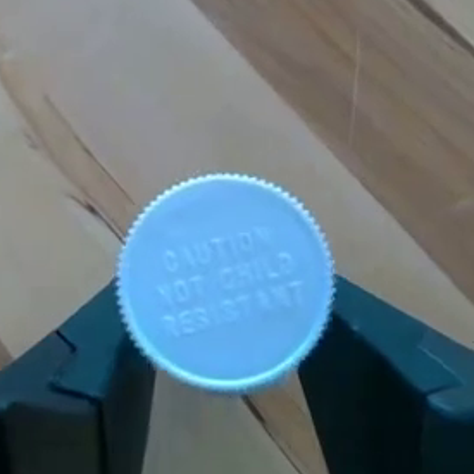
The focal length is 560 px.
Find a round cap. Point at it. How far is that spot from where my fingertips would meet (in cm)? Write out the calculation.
Where the fingertips would meet: pixel (232, 279), depth ~ 10.9 cm
Round cap: pixel (226, 286), depth ~ 6.8 cm
Forward = object depth - fingertip depth = 6.8 - 10.9 = -4.1 cm
Right of the fingertips ~ -0.5 cm
Down from the fingertips ~ -0.6 cm
Total distance = sqrt(forward**2 + right**2 + down**2) = sqrt((-4.1)**2 + (-0.5)**2 + (-0.6)**2) = 4.2 cm
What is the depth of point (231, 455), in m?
0.120
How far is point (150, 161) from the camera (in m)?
0.136
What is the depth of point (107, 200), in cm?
13.5
